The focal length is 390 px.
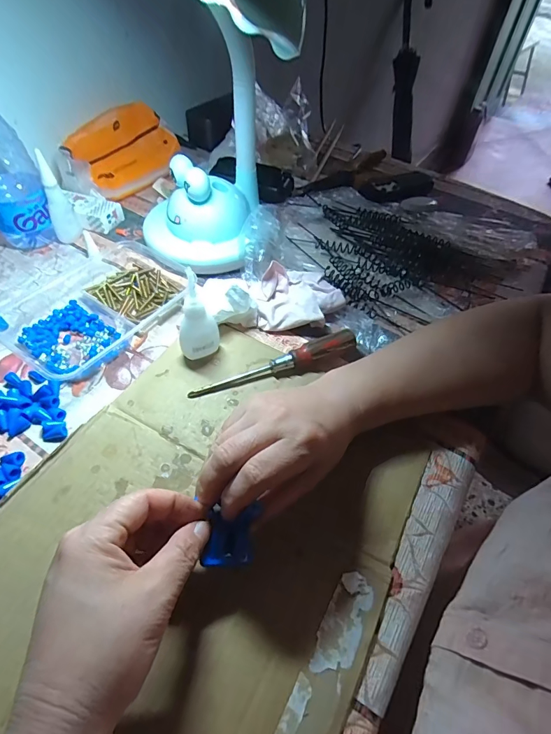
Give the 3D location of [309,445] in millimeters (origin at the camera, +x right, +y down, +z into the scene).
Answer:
(20, 47, 234)

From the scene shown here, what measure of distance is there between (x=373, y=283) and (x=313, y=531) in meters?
0.281

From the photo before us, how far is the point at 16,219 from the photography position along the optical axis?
0.432 meters

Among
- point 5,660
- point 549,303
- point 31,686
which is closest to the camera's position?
point 31,686

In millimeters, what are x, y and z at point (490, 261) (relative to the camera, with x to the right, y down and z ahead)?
(262, -128, 477)

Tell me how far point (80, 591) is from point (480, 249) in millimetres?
527

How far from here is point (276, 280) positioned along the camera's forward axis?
40.1 cm

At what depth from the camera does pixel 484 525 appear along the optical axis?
0.360m

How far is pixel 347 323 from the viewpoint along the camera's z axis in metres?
0.390

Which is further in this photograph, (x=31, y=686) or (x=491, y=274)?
(x=491, y=274)

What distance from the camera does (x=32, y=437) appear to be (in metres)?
0.307

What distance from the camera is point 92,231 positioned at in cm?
48.3

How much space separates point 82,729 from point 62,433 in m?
0.204

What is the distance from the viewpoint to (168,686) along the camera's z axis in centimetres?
21.7

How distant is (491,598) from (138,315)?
14.17 inches

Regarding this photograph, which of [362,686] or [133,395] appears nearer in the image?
[362,686]

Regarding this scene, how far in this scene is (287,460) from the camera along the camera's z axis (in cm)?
22.6

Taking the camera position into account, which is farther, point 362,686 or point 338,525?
point 338,525

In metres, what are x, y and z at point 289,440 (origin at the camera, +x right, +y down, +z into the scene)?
(0.009, 0.044, 0.233)

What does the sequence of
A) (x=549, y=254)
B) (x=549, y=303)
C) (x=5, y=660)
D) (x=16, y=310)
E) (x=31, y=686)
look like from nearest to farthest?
(x=31, y=686), (x=5, y=660), (x=549, y=303), (x=16, y=310), (x=549, y=254)

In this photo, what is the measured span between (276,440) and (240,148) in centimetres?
34.6

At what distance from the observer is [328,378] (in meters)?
0.307

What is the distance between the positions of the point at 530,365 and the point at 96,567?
31.7 centimetres
